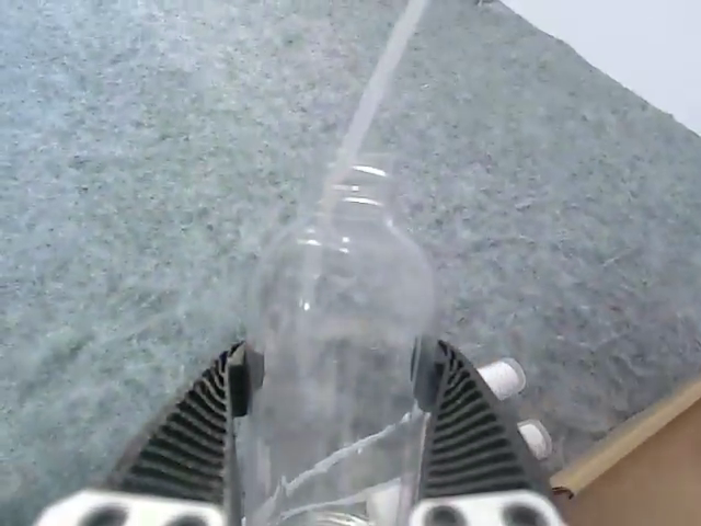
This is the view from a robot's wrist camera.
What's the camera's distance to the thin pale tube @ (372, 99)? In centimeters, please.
about 36.1 cm

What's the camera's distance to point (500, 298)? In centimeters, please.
about 27.4 cm

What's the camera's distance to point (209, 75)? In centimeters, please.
about 35.4 cm

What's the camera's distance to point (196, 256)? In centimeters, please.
about 26.2 cm

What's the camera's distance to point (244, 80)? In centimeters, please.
about 35.5 cm

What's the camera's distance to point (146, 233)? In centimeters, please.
about 26.7 cm

